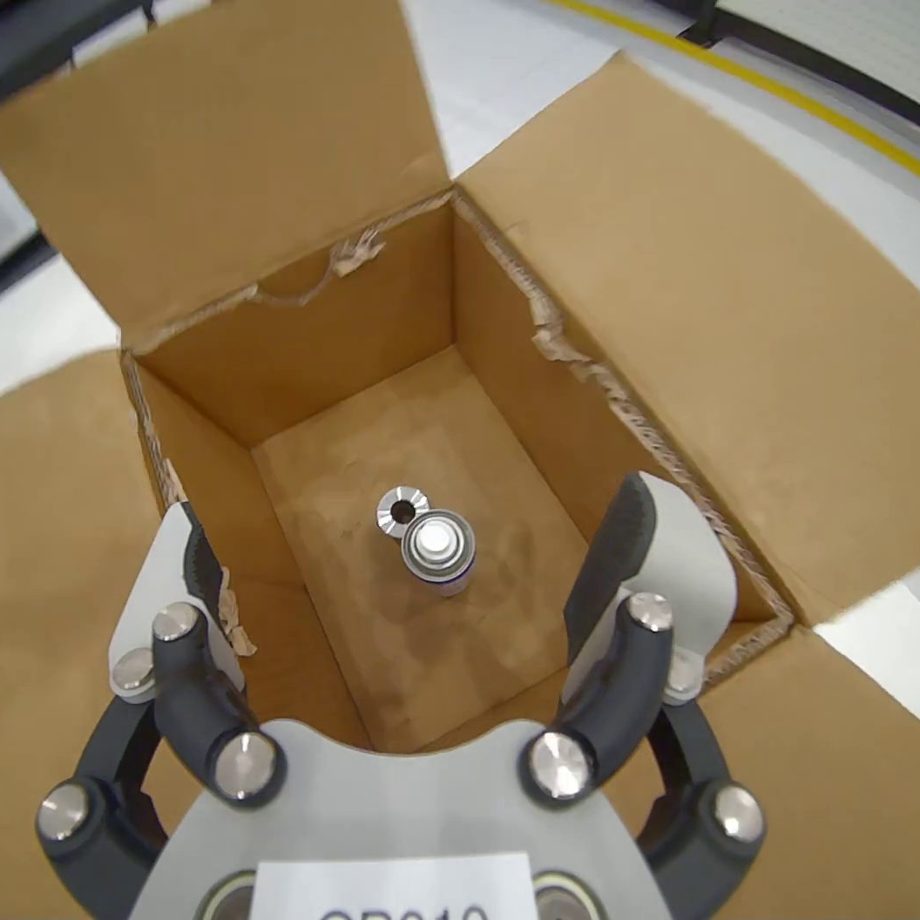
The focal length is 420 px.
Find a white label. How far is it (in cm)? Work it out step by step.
Position in the image: (395, 883)
Edges: (254, 886), (532, 886)
Apparent size = 532 - 254 = 278 px
Physical size ~ 3.4 cm
Depth = focal length * physical size / apparent size = 420 * 3.4 / 278 = 5.1 cm
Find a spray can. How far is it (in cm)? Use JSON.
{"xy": [436, 546], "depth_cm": 23.8}
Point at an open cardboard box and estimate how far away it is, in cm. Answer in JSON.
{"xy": [243, 158], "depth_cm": 21.9}
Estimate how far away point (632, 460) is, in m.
0.21
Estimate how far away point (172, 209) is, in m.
0.22
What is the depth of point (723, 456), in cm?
18.2
